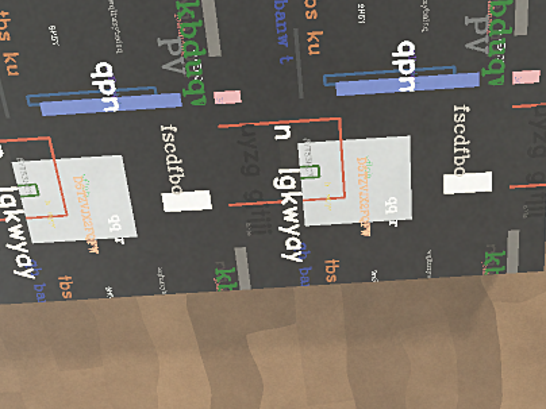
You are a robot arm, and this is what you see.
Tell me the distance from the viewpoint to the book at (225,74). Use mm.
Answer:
228 mm
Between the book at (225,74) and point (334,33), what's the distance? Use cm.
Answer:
3.2 cm
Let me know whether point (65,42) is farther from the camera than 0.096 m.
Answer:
yes
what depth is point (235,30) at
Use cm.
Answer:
22.3 cm
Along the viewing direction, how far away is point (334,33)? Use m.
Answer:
0.222 m
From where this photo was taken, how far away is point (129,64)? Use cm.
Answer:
22.8 cm
